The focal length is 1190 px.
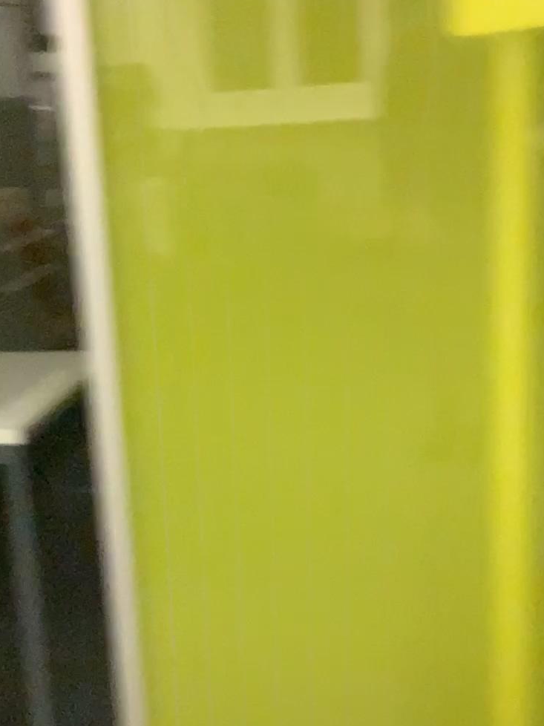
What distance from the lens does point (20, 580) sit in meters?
2.98

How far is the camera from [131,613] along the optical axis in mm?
2087

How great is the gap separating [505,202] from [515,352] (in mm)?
235

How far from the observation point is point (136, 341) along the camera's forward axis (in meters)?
1.97

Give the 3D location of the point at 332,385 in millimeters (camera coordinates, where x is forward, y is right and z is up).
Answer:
(1948, 97, -37)

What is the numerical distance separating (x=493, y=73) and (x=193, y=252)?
0.54m

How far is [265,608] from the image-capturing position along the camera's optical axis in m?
2.07

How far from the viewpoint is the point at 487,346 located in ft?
6.20

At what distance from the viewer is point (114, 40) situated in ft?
6.01

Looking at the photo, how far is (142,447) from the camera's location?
2010 millimetres

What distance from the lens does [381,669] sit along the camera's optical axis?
2.06 metres

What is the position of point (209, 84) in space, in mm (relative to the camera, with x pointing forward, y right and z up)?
(1853, -97, 433)

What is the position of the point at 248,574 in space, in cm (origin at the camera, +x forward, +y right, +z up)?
(206, -4, -36)

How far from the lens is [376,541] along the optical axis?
2.01m
